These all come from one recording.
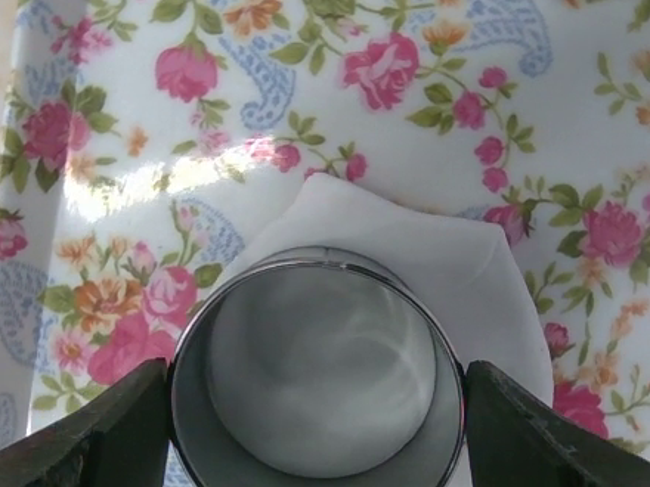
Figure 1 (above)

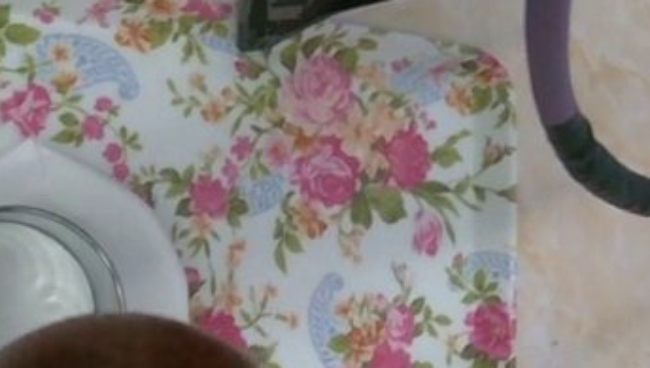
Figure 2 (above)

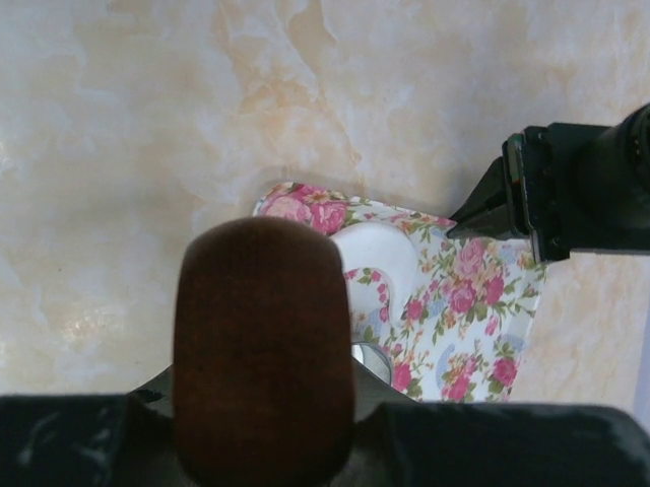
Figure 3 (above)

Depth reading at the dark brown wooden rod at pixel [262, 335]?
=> 5.5 cm
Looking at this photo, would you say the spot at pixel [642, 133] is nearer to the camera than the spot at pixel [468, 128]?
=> yep
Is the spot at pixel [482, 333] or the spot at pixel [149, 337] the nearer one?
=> the spot at pixel [149, 337]
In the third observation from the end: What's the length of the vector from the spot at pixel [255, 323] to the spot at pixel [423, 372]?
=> 4.7 cm
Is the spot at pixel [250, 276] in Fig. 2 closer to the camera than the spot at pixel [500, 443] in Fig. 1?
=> nope
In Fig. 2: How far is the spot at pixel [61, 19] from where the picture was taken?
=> 29.1 cm
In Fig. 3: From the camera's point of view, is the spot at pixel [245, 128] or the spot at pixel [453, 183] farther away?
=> the spot at pixel [453, 183]
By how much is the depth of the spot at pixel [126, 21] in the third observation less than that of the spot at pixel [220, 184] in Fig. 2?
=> 11.8 cm
